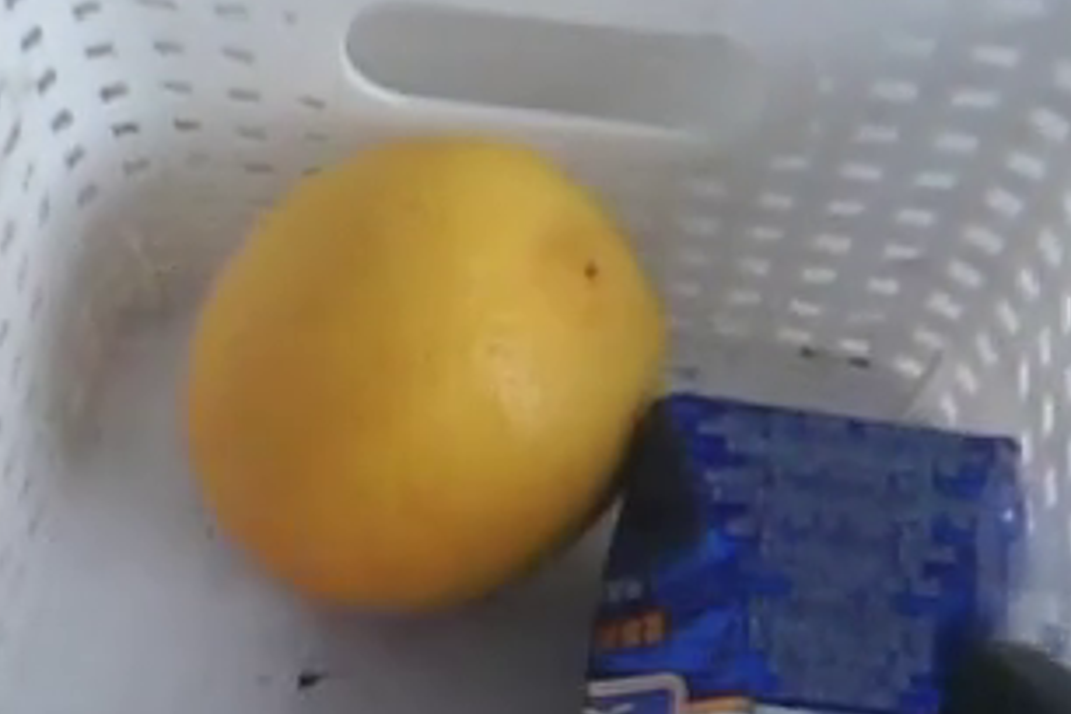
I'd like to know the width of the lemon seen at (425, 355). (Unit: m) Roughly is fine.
about 0.06 meters
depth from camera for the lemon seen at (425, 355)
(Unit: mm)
about 203 millimeters
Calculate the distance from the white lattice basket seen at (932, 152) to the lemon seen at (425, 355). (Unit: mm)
about 68 millimeters
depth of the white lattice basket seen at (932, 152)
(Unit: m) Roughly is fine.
about 0.21 meters
